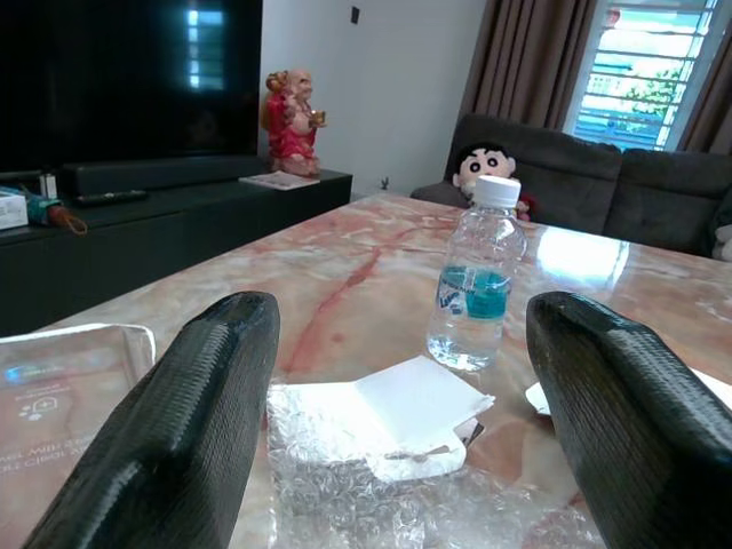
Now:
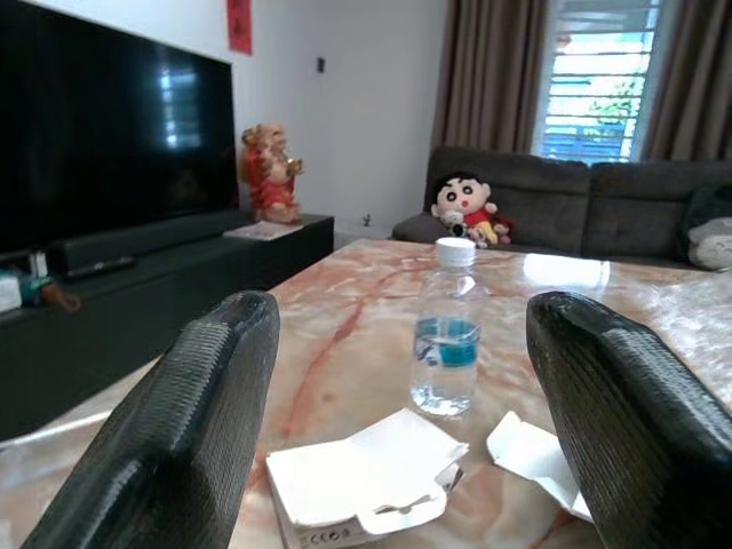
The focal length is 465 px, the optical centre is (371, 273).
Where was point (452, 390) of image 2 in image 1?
[472, 344]
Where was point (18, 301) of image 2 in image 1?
[25, 219]
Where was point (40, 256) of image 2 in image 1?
[50, 178]
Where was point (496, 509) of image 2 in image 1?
[516, 471]
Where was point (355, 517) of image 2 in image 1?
[363, 460]
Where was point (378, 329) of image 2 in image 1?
[393, 279]
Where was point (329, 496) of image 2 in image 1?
[335, 435]
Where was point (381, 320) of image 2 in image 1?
[398, 271]
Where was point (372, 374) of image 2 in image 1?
[386, 321]
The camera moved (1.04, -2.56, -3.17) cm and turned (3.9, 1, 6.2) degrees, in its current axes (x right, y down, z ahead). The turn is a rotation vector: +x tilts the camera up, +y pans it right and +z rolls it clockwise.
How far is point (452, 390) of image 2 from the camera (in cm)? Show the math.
In image 1: (472, 344)
Lens distortion: small
With the camera's turn undone = (472, 344) rotated by (-3.9, -1, -6.2) degrees = (474, 365)
Disparity in y = 365 - 390 = -25 px
Pixels from centre = 365 - 273 = 92 px
Depth = (focal length * move down - pixels from centre * move ahead) / disparity = (465 * (-2.56) - 92 * (-3.17)) / (-25) = (-1190.4 - (-291.64)) / (-25) = -898.76 / (-25) = 36.0 cm
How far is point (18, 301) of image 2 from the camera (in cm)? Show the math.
In image 1: (25, 219)
Lens distortion: small
With the camera's turn undone = (25, 219) rotated by (-3.9, -1, -6.2) degrees = (11, 289)
Disparity in y = 289 - 301 = -12 px
Pixels from centre = 289 - 273 = 16 px
Depth = (focal length * move down - pixels from centre * move ahead) / disparity = (465 * (-2.56) - 16 * (-3.17)) / (-12) = (-1190.4 - (-50.72)) / (-12) = -1139.68 / (-12) = 95.0 cm
